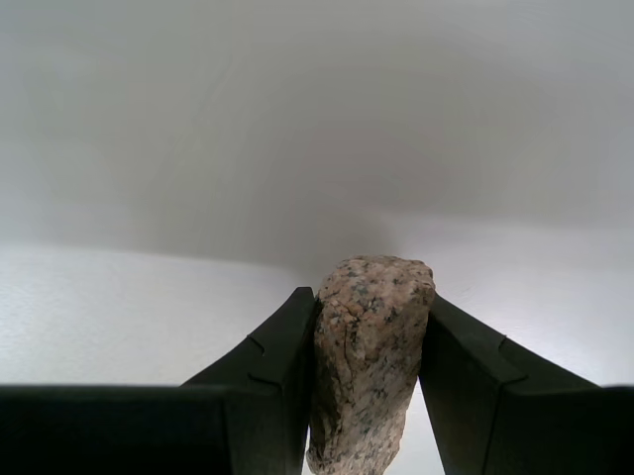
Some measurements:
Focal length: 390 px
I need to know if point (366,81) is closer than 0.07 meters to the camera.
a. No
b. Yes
a
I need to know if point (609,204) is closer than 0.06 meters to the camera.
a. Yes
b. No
b
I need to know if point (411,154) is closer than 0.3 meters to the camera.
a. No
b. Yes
b
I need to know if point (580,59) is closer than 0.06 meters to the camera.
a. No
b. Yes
a
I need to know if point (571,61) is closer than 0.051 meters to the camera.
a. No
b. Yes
a
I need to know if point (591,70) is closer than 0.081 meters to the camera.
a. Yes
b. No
b
